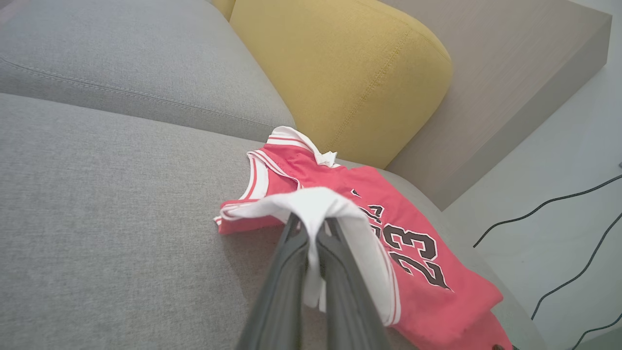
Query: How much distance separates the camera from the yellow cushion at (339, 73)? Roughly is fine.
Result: In this image, the depth of the yellow cushion at (339, 73) is roughly 0.58 m.
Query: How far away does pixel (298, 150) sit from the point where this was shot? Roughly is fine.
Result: Pixel (298, 150) appears at a camera distance of 0.36 m.
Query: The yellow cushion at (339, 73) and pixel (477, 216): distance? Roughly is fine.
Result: In the real scene, the yellow cushion at (339, 73) and pixel (477, 216) are separated by 0.70 m, point to point.
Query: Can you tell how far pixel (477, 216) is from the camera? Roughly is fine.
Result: The range from the camera to pixel (477, 216) is 0.83 m.
